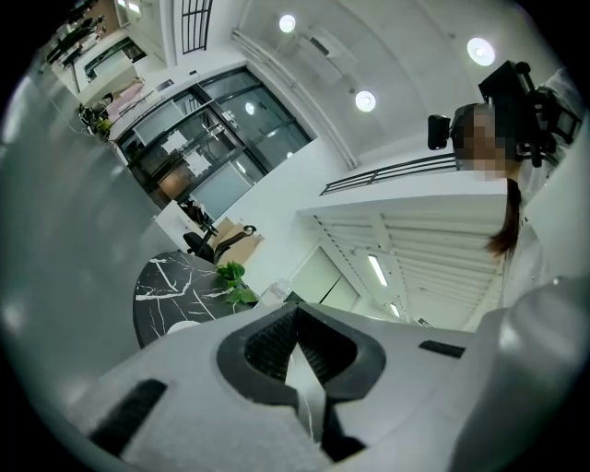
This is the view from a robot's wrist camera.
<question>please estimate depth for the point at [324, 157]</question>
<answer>13 ft</answer>
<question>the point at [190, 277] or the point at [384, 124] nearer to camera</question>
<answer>the point at [190, 277]</answer>
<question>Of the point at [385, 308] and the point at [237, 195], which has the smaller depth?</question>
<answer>the point at [237, 195]</answer>
